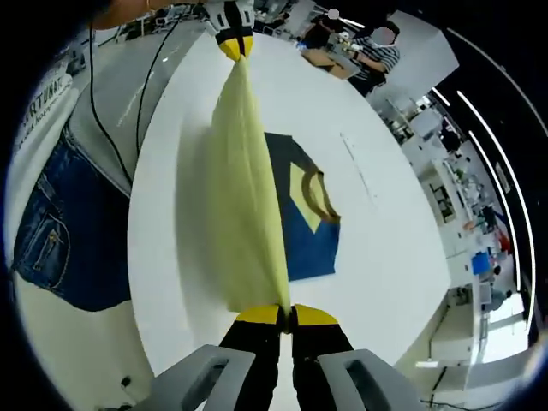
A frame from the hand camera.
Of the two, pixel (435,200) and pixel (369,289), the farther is pixel (435,200).
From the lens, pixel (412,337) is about 32 centimetres away.
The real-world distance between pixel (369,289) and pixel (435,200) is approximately 459 centimetres.
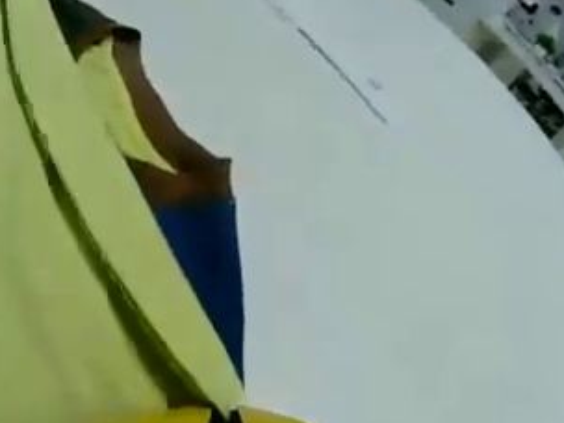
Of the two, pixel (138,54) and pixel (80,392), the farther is pixel (138,54).
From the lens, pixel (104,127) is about 14 centimetres away.
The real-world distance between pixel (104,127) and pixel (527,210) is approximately 39 centimetres.
